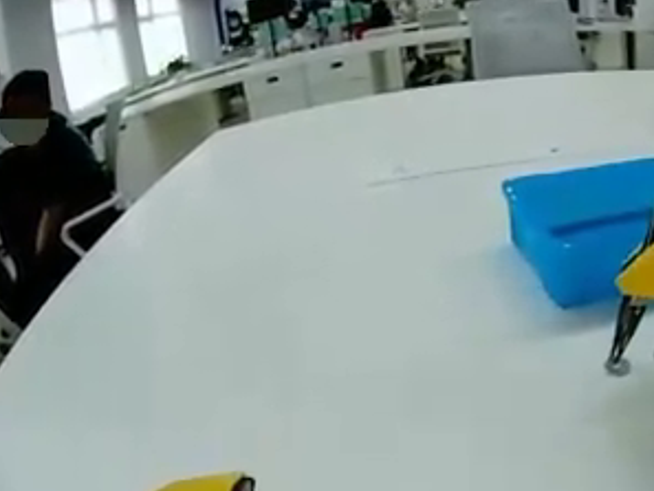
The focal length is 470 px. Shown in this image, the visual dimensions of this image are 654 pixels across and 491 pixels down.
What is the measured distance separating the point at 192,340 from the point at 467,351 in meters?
0.224

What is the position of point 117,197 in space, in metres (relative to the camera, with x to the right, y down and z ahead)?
(-0.850, -0.184, 1.712)

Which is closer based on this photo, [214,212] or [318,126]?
[214,212]

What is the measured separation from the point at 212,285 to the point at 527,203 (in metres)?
0.299

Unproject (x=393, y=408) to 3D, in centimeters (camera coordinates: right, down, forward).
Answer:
(3.4, 9.3, 25.4)

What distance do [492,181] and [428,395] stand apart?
1.004ft

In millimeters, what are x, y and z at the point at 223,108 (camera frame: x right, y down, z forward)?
(-955, -1140, 3863)

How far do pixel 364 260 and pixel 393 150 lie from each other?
296 millimetres

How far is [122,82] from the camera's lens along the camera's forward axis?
4.971 metres

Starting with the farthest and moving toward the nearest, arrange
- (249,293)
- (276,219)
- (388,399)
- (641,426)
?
1. (276,219)
2. (249,293)
3. (388,399)
4. (641,426)

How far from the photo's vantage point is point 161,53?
542.4 centimetres

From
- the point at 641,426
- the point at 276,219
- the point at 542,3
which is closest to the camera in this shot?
the point at 641,426

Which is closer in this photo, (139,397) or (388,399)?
(388,399)

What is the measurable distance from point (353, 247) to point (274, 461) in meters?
0.228

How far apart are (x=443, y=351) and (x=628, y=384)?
117 millimetres

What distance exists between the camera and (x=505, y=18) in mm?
1501

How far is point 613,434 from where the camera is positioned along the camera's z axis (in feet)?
0.613

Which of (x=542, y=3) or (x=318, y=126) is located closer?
(x=318, y=126)

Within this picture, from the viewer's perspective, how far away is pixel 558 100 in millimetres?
733

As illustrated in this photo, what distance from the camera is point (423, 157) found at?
1.970 feet

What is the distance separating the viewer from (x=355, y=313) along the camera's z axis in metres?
0.344

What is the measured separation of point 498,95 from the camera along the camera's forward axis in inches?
32.55

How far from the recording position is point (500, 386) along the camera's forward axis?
24.2 centimetres
